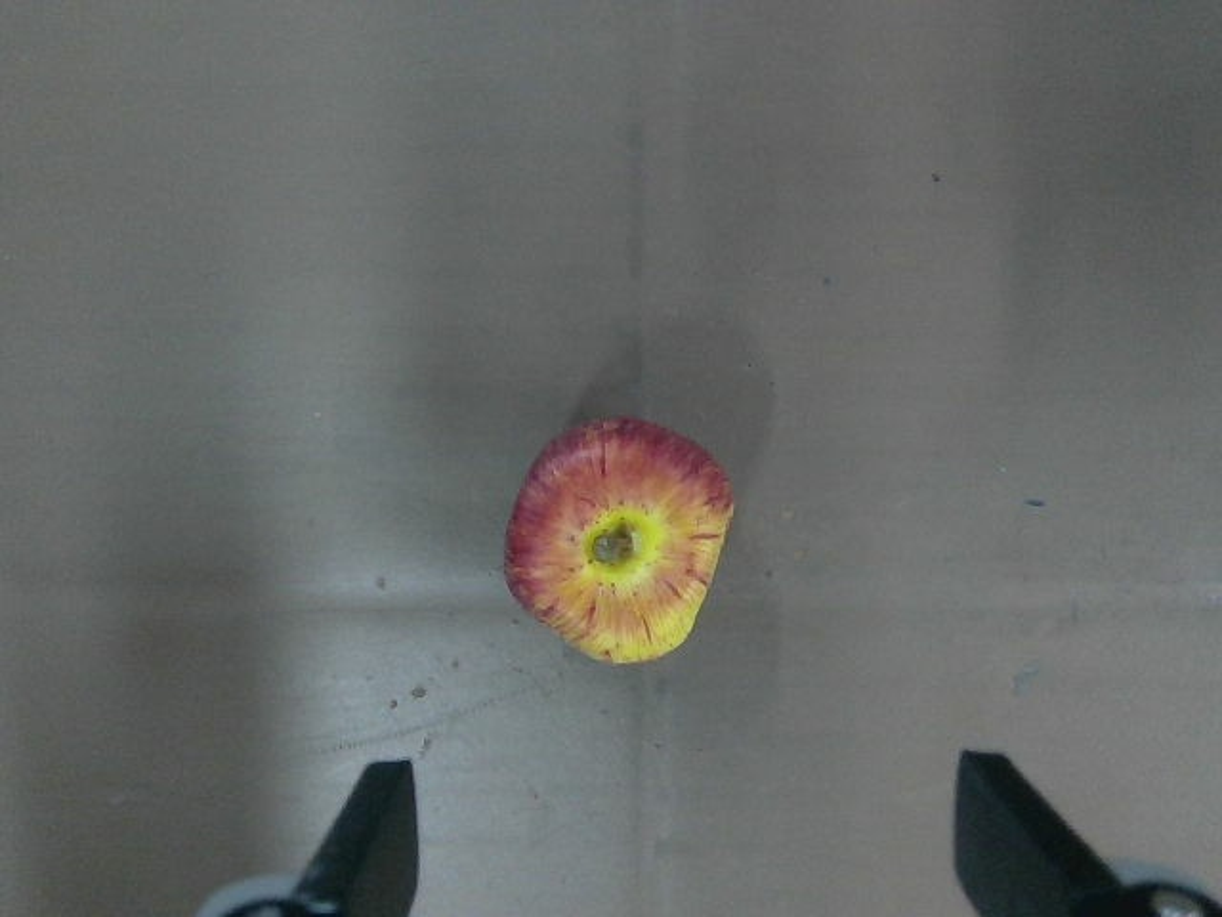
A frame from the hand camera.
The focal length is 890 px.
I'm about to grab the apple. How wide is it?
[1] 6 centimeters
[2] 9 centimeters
1
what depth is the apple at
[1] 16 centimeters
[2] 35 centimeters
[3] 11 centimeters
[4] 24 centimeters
4
